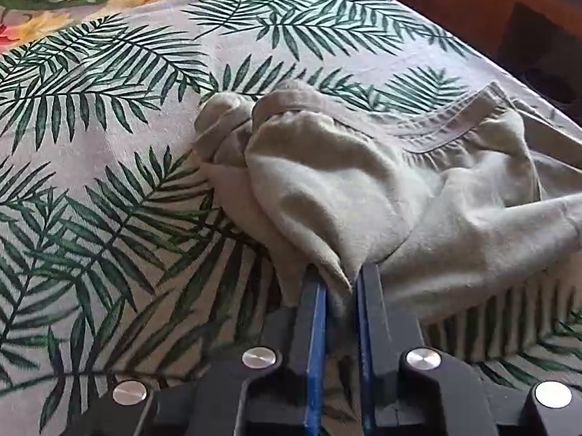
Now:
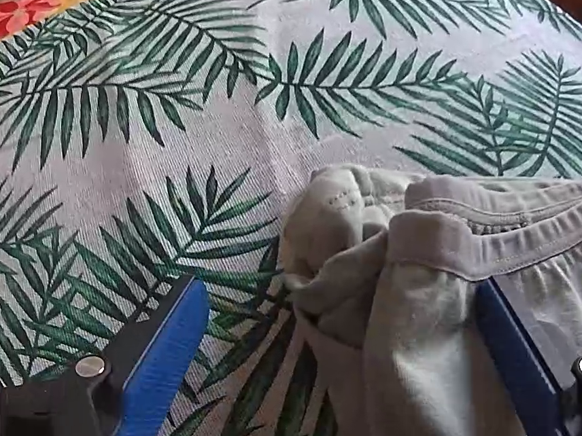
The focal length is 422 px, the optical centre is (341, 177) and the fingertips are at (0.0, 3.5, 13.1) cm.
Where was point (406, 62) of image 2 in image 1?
[313, 76]
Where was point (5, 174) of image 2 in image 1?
[5, 154]
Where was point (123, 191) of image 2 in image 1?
[102, 162]
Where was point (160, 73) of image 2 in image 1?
[127, 84]
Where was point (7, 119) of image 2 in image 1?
[4, 116]
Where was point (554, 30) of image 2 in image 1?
[441, 50]
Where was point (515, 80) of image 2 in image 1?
[400, 87]
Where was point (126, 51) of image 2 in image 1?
[100, 69]
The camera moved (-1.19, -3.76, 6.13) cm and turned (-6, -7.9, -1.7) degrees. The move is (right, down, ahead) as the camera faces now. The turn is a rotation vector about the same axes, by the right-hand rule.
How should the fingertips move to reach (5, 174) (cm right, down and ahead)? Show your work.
Match in image 1: (5, 154)
Lens distortion: too large to triangulate
Estimated depth: about 14.7 cm
Right of the camera: about -15.3 cm
Down from the camera: about -0.1 cm
Offset = (right, down, depth) - fingertips = (-15.3, -0.1, 14.7) - (0.0, 3.5, 13.1) = (-15.3, -3.6, 1.6) cm
Between the fingers? no
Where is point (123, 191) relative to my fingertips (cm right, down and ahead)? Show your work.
Match in image 1: (102, 162)
Lens distortion: large, but it has little effect on this depth
Corrected for the turn = (102, 162) rotated by (6, 7.9, 1.7) degrees = (173, 114)
Disparity in y = 114 - 191 = -77 px
Pixels from centre = 114 - 177 = -63 px
Depth = (focal length * move down - pixels from centre * move ahead) / disparity = (422 * (-3.76) - (-63) * 6.13) / (-77) = (-1586.72 - (-386.19)) / (-77) = -1200.53 / (-77) = 15.6 cm
Right of the camera: about -8.9 cm
Down from the camera: about 0.6 cm
Offset = (right, down, depth) - fingertips = (-8.9, 0.6, 15.6) - (0.0, 3.5, 13.1) = (-8.9, -2.9, 2.5) cm
Between the fingers? no
